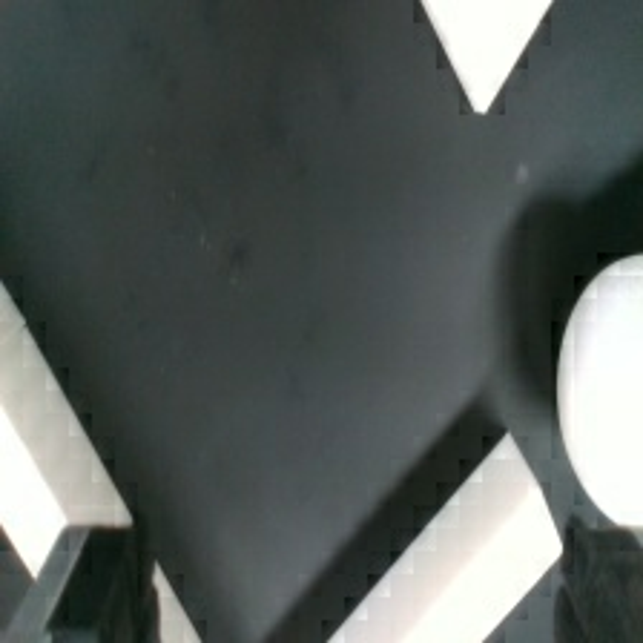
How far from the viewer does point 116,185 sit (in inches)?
7.29

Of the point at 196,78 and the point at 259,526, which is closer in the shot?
the point at 196,78

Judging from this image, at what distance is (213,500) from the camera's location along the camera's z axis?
0.687 ft

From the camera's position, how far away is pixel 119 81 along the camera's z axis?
7.04 inches

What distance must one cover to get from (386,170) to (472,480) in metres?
0.088

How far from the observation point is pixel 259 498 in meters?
0.210

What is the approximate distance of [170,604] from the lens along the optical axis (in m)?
0.211

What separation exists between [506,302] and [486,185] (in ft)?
0.103

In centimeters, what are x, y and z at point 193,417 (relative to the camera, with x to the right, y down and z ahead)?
(-5.9, 2.5, 20.3)

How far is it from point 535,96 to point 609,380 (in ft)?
0.228

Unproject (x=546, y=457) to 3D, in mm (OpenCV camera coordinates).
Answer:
(103, 37, 213)

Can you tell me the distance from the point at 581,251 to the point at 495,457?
0.206 ft

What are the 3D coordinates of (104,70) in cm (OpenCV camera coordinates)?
(-8.6, -5.4, 17.8)

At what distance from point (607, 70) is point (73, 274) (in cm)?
22.6

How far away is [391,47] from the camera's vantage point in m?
0.181

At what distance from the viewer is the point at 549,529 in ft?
0.600

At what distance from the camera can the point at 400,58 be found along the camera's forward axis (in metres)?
0.182

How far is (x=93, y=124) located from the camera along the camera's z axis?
181mm

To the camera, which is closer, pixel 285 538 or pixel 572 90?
pixel 572 90

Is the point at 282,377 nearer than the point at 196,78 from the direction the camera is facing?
No

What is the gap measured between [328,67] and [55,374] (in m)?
0.138
